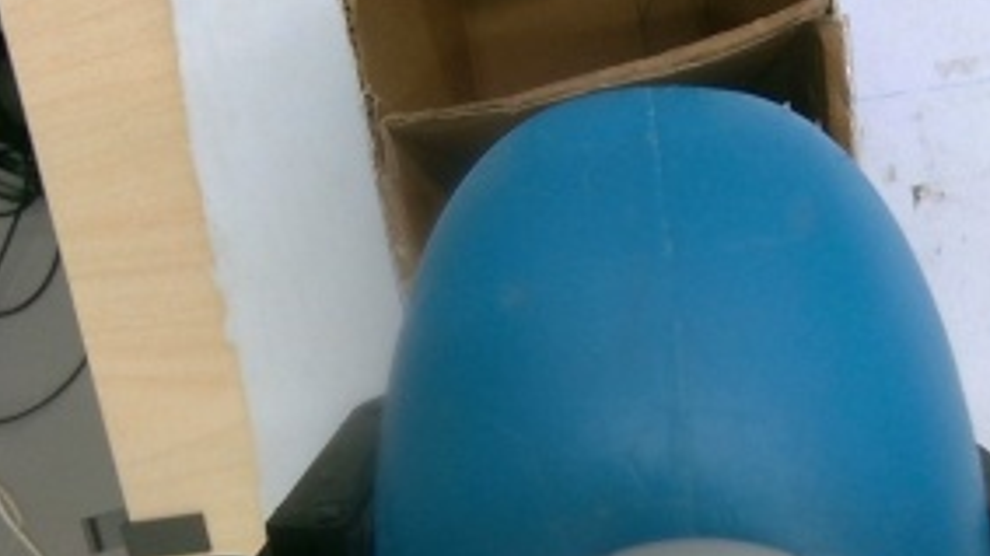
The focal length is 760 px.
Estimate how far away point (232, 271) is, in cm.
34.9
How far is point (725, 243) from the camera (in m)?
0.076
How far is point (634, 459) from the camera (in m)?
0.068
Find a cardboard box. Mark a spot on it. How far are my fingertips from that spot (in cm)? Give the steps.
Where the fingertips would meet: pixel (633, 437), depth ≈ 11.2 cm
Cardboard box: pixel (484, 47), depth ≈ 31.2 cm
Ahead = object depth − fingertip depth = 31.2 − 11.2 = 20.0 cm
Right of the fingertips ≈ -4.2 cm
Down from the fingertips ≈ -14.9 cm
Distance = √(ahead² + right² + down²) = √(20.0² + (-4.2)² + (-14.9)²) = 25.3 cm
